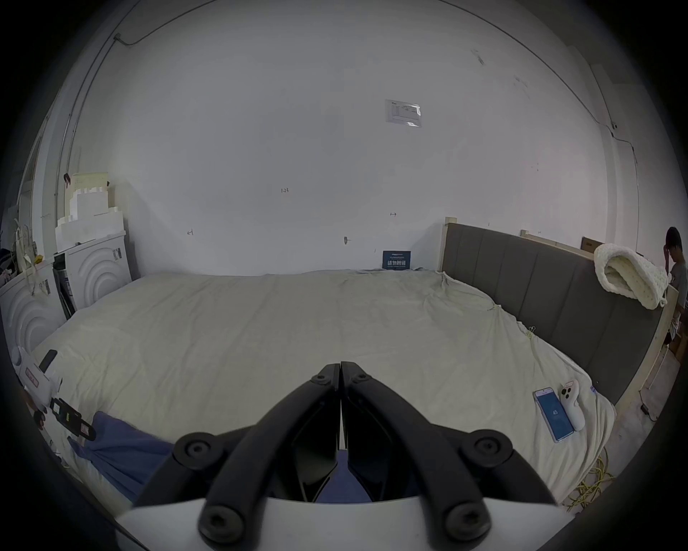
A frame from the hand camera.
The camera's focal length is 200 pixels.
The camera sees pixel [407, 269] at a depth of 123.5 cm.
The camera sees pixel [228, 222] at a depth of 104.4 cm.
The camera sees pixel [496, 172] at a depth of 106.0 cm.
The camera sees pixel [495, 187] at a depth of 109.6 cm.
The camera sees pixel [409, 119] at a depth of 93.9 cm.
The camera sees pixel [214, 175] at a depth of 94.4 cm.
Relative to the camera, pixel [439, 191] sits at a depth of 109.2 cm.
